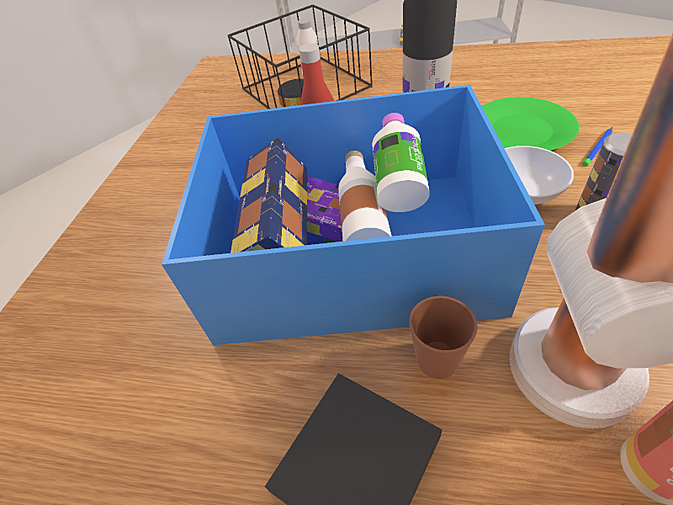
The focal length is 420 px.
Operator: What's the distance to the box at [272, 201] from the camera position? (in inches) Digits only.
Robot: 21.0
Operator: For this photo, is the plate at [532, 122] or the cup at [442, 333] closer to the camera?
Robot: cup
Operator: Could you estimate how far point [323, 261] is from the camera? (in inches) Digits only.
Robot: 18.0
Operator: Which is nearer to us in this shot, point [345, 386] or point [645, 189]?
Robot: point [645, 189]
Operator: Let me know the depth of point [499, 219]. (in inches) Digits only.
Robot: 21.5
Operator: Work out whether point [476, 131] or point [325, 381] is the more distant one.
Robot: point [476, 131]
Operator: the bottle at [399, 166] further than 8.5 in from cam
Return a boolean.
Robot: True
Operator: Looking at this photo, what's the depth of point [414, 303]? (in inches) Digits only.
Robot: 20.6
